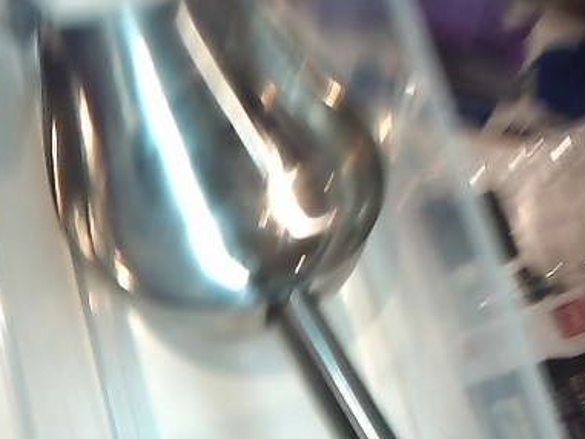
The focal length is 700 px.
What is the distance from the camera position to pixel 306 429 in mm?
284

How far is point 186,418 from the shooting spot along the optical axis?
28.1 cm

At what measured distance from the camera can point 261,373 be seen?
0.946 ft

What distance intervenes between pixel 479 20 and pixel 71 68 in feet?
0.52

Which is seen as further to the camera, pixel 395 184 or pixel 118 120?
pixel 395 184

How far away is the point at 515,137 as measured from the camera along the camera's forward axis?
0.31m

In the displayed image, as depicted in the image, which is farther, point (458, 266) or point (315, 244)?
point (458, 266)

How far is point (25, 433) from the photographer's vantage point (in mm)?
274

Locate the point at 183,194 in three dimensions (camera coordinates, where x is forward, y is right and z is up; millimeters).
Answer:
(248, -39, 9)

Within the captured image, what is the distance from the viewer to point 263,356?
0.953ft

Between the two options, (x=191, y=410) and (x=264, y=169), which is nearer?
(x=264, y=169)

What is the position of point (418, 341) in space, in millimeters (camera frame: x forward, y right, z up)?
(297, 54, -52)

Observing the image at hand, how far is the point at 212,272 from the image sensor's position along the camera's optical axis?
0.24 meters

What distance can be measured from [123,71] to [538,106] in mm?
179

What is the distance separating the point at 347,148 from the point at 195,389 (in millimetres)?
116

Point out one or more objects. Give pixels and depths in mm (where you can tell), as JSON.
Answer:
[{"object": "transparent plastic box", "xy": [16, 260]}, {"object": "metal ice scoop", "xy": [215, 181], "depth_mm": 250}]

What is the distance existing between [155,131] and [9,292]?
0.10 m

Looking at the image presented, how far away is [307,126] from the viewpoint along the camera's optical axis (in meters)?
0.26
